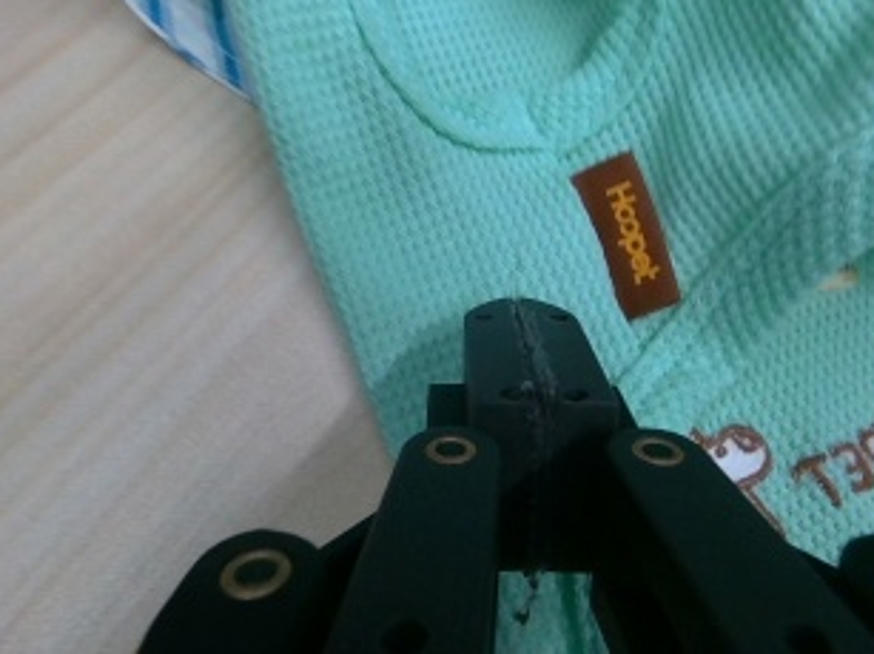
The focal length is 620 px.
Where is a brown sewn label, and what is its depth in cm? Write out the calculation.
Pixel: (610, 186)
Edge pixels: (602, 164), (657, 307)
Apparent span = sqrt((657 - 602)**2 + (307 - 164)**2) = 153 px
Actual span ~ 3.3 cm
Distance = focal length * actual span / apparent span = 620 * 3.3 / 153 = 13.4 cm
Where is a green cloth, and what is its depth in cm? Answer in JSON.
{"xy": [454, 86], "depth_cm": 13.4}
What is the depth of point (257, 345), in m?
0.116
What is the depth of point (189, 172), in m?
0.127
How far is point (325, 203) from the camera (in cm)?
12.5
